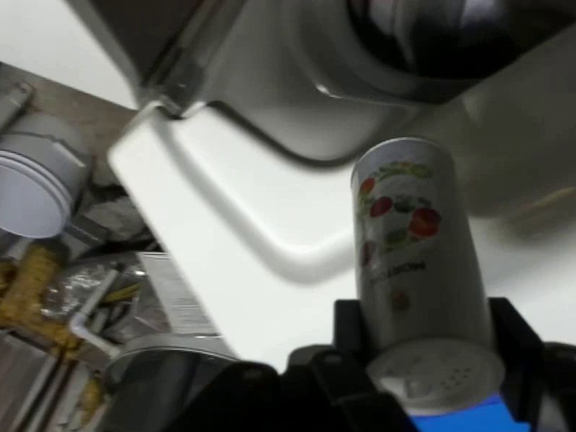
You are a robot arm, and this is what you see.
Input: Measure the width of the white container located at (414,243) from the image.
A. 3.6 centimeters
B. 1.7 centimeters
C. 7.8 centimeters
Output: A
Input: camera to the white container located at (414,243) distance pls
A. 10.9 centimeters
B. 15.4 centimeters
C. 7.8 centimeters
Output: B
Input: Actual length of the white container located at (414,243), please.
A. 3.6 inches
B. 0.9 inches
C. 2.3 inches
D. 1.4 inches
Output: A
